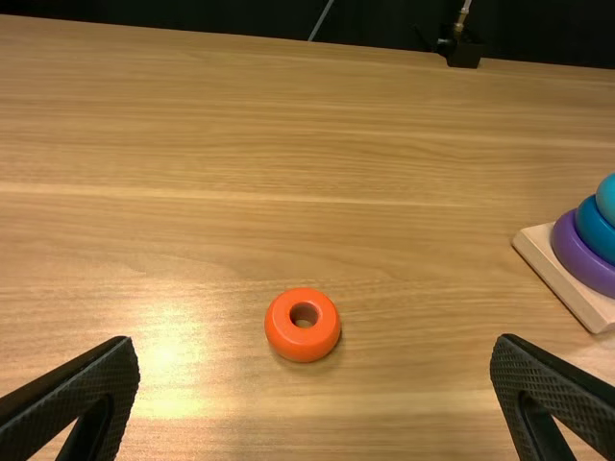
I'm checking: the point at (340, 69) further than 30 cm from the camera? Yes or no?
Yes

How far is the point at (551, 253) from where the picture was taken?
26.6 cm

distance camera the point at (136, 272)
24.2 cm

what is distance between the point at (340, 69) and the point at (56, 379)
49.7 cm

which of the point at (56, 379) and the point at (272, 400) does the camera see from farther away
The point at (272, 400)

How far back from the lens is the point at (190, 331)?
21.8 cm

